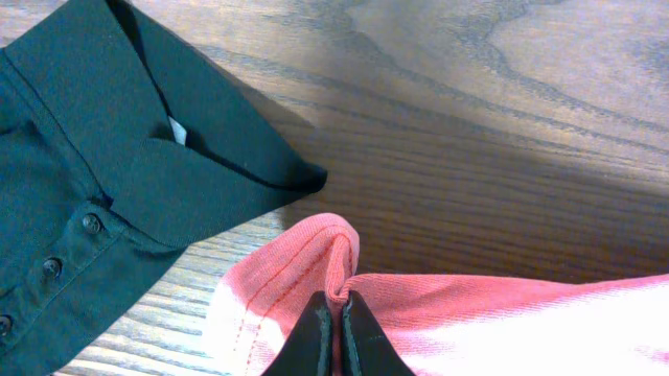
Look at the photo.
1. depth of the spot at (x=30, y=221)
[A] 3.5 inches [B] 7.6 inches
B
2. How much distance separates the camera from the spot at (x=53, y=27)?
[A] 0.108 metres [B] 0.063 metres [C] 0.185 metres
C
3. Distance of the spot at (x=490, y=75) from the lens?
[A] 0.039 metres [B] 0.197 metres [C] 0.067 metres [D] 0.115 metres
B
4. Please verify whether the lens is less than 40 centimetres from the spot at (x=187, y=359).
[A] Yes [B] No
A
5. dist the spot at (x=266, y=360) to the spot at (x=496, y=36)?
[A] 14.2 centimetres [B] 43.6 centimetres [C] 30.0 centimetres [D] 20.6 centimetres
D
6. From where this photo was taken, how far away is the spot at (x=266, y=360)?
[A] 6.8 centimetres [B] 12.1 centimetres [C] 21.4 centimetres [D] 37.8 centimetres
B
